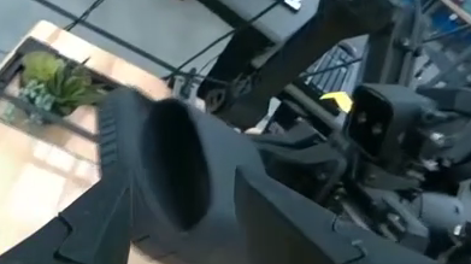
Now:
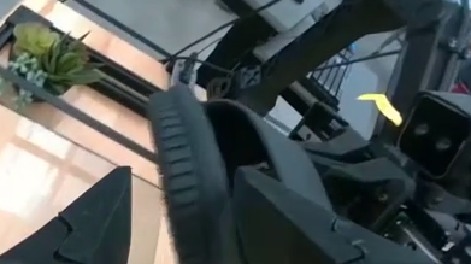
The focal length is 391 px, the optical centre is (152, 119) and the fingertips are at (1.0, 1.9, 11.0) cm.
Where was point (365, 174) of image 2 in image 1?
[306, 157]
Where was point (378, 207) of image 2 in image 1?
[319, 185]
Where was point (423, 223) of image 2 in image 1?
[358, 197]
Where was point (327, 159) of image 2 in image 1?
[276, 147]
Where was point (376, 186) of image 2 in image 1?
[316, 167]
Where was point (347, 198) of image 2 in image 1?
[296, 180]
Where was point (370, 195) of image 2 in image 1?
[312, 176]
